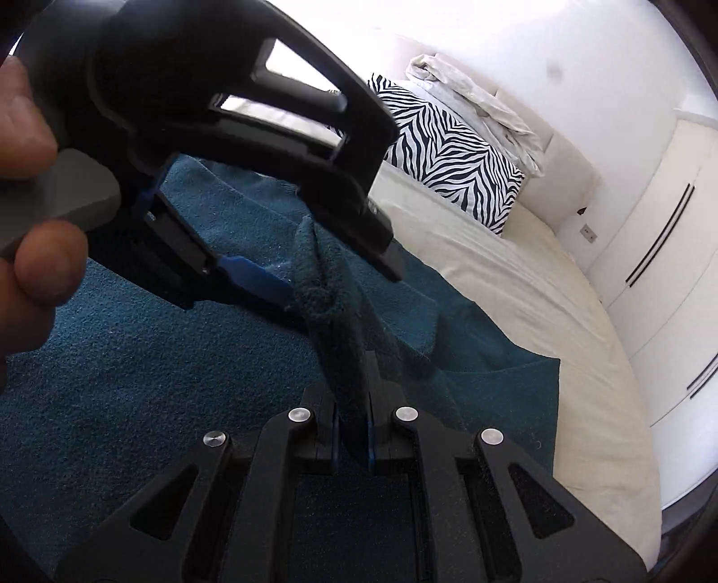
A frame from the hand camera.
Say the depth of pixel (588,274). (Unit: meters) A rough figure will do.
1.70 meters
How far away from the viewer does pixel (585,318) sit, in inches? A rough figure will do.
22 inches
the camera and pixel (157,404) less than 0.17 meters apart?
yes
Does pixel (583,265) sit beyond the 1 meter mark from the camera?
yes
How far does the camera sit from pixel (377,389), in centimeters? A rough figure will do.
10 centimeters
